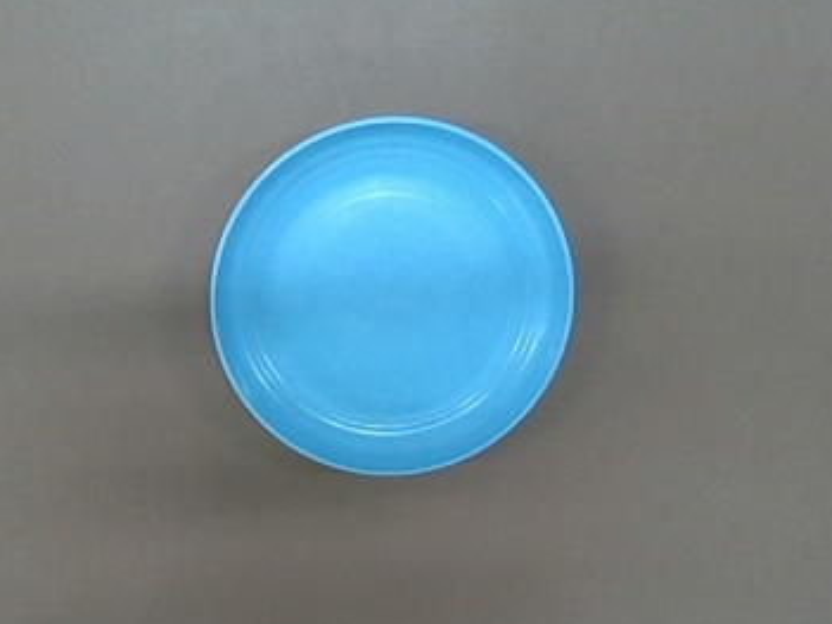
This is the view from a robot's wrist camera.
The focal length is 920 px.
- What's the actual width across the blue plate?
- Approx. 20 centimetres
- How far is the blue plate from me, looking through this camera?
- Approx. 52 centimetres
